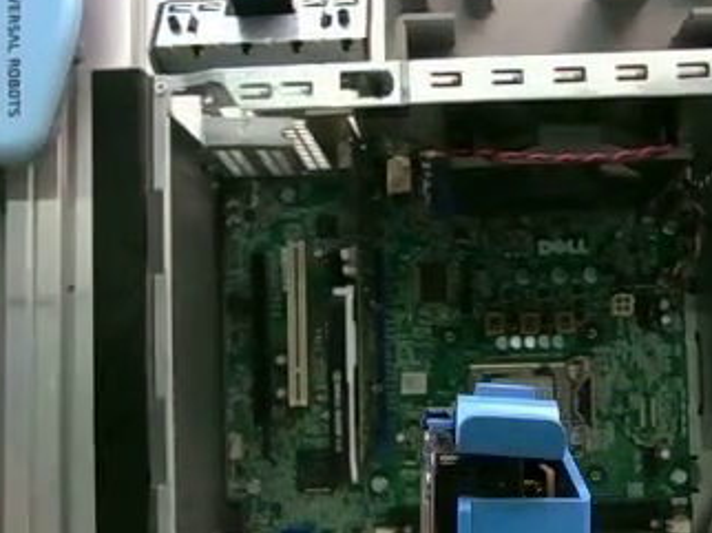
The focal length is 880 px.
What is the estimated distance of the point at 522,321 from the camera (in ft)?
1.47

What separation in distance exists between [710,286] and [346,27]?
22.1 centimetres

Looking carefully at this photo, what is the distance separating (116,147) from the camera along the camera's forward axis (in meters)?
0.33

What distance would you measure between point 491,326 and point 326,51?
0.549 ft

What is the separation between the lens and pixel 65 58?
1.583 ft

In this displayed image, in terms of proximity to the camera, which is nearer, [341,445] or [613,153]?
[613,153]

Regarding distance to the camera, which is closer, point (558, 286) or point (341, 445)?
point (341, 445)

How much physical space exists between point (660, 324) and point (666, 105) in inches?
6.48

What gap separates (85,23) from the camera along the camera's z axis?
20.76 inches

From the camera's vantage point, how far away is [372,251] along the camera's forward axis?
44.6 cm

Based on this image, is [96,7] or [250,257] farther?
[96,7]

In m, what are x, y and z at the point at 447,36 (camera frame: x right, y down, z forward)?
(0.049, -0.119, 0.465)

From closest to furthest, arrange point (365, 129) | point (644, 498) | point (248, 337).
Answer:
1. point (365, 129)
2. point (644, 498)
3. point (248, 337)

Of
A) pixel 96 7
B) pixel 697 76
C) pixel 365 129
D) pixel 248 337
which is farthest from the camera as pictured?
pixel 96 7

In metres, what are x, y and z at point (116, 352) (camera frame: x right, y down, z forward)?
(-0.084, 0.031, 0.316)

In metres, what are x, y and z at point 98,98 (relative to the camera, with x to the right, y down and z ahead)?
(-0.092, -0.060, 0.331)

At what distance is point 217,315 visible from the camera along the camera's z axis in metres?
0.47

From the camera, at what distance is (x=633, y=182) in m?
0.37

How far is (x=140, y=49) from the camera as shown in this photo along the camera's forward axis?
521 millimetres

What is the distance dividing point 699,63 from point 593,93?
3.9cm

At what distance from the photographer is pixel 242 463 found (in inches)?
18.11

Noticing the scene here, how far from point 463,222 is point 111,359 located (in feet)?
0.70

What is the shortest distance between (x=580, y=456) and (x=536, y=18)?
24.0cm
